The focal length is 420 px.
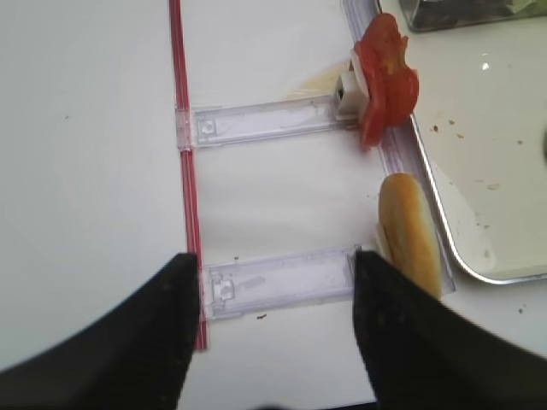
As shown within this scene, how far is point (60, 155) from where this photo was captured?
13.69 inches

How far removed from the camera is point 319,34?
15.38 inches

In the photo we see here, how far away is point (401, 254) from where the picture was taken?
241 mm

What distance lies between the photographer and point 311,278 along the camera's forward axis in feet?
1.022

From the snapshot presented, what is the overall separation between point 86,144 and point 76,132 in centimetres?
1.5

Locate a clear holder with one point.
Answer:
(282, 280)

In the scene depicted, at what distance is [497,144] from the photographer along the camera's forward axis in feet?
1.140

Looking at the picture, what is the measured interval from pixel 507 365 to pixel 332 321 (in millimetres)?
249

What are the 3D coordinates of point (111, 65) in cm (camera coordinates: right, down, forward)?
(-14.7, -10.8, 37.9)

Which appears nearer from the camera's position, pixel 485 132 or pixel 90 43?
pixel 485 132

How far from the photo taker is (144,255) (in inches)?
12.52

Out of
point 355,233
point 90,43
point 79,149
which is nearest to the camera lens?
point 355,233

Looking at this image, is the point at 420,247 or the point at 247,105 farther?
the point at 247,105

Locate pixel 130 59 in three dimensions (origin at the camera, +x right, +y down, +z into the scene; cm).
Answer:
(-13.0, -11.4, 38.1)

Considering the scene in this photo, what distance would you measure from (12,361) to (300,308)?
0.669ft

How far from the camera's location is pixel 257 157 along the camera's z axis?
346 millimetres

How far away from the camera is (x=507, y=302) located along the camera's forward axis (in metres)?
0.306

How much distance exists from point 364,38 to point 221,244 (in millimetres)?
203
